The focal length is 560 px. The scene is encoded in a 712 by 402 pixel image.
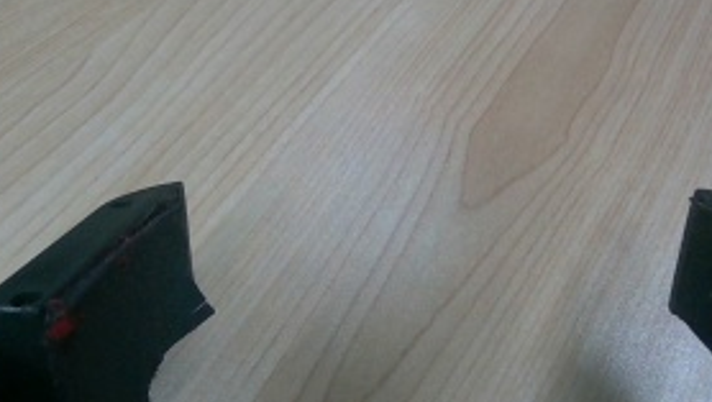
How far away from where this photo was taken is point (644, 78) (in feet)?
0.492

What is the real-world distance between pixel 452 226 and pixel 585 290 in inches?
1.29

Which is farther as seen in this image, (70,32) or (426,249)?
(70,32)

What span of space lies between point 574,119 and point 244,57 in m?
0.099

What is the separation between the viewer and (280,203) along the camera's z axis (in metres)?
0.141

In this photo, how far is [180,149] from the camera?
15.5 centimetres

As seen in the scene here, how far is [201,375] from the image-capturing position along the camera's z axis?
0.120 metres

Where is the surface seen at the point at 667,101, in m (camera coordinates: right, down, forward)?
(0.084, -0.027, 0.145)

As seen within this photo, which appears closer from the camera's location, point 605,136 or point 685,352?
point 685,352

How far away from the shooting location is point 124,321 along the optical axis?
0.247 feet

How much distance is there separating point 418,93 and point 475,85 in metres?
0.016

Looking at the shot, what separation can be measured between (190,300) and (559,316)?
0.246ft

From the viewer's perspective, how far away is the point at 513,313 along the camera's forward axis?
11.9cm

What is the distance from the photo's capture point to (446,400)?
11.1 cm

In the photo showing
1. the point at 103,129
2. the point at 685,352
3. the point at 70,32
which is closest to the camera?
the point at 685,352

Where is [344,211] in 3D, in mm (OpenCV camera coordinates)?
(-3, 3, 138)

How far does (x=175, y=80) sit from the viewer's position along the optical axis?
17.0 centimetres

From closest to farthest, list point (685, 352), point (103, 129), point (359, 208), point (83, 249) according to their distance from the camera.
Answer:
point (83, 249) < point (685, 352) < point (359, 208) < point (103, 129)

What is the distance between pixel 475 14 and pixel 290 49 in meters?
0.059

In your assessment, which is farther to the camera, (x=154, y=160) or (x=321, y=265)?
(x=154, y=160)

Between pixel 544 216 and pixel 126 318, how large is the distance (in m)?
0.094

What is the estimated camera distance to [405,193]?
139mm

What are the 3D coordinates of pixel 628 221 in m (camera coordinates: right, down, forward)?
(0.064, 0.005, 0.127)
